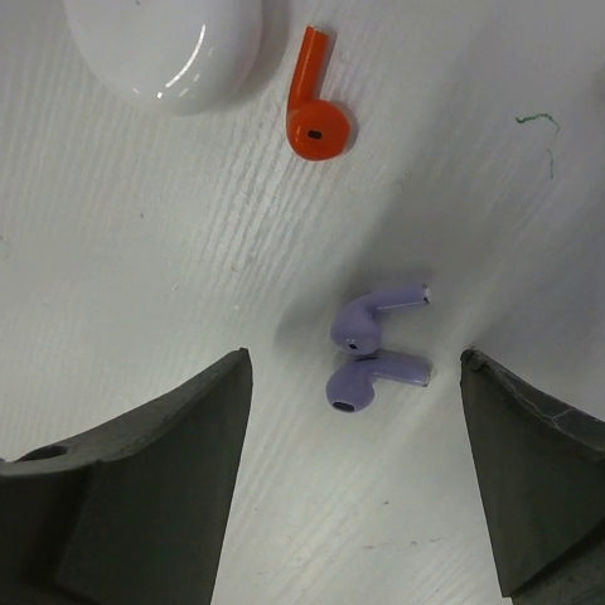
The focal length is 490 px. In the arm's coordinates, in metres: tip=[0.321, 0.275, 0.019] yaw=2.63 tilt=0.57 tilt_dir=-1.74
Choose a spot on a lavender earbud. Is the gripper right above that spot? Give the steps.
Lavender earbud: at (354, 330)
Going straight down, the gripper lands at: (356, 358)
Error right in the image ≈ -0.001 m
Error up in the image ≈ 0.010 m
Image right, in the arm's axes = (cos(yaw), sin(yaw)) = (cos(2.63), sin(2.63)) = (-0.872, 0.490)
Image up, in the arm's axes = (-sin(yaw), cos(yaw)) = (-0.490, -0.872)
Move = error right × image right + error up × image up = -0.001 × (-0.872, 0.490) + 0.010 × (-0.490, -0.872) = (-0.004, -0.009) m
New position = tip + move = (0.321, 0.275) + (-0.004, -0.009) = (0.317, 0.266) m
Length of the move = √((-0.004)² + (-0.009)²) = 0.010 m
Lined up (within 0.02 m)? 0.010 < 0.02, so yes
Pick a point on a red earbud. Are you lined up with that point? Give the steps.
Red earbud: at (318, 126)
Going straight down, the gripper lands at: (356, 358)
Error right in the image ≈ -0.009 m
Error up in the image ≈ 0.067 m
Image right, in the arm's axes = (cos(yaw), sin(yaw)) = (cos(2.63), sin(2.63)) = (-0.872, 0.490)
Image up, in the arm's axes = (-sin(yaw), cos(yaw)) = (-0.490, -0.872)
Move = error right × image right + error up × image up = -0.009 × (-0.872, 0.490) + 0.067 × (-0.490, -0.872) = (-0.025, -0.063) m
New position = tip + move = (0.321, 0.275) + (-0.025, -0.063) = (0.296, 0.212) m
Length of the move = √((-0.025)² + (-0.063)²) = 0.068 m
Lined up (within 0.02 m)? 0.068 ≥ 0.02, so no
